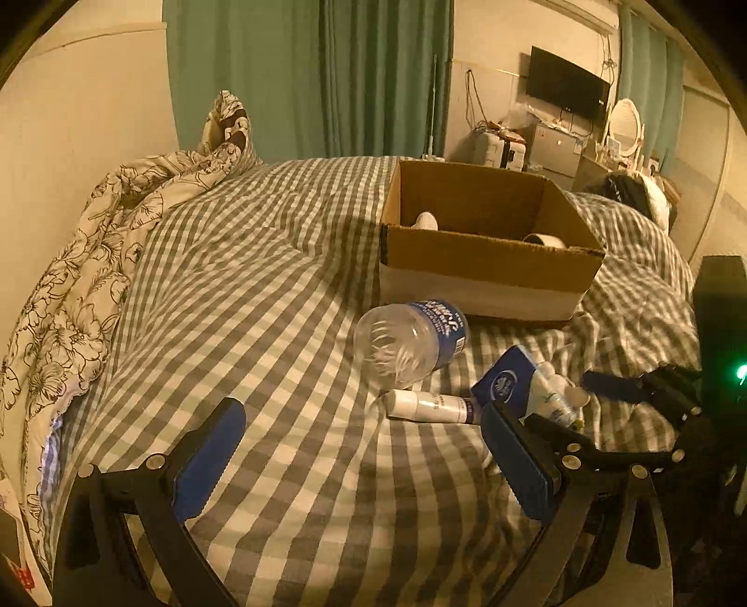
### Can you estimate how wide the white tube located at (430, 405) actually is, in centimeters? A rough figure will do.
The width of the white tube located at (430, 405) is 2 centimetres.

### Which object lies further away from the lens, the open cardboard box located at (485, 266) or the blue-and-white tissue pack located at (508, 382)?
As for the open cardboard box located at (485, 266) and the blue-and-white tissue pack located at (508, 382), the farther away is the open cardboard box.

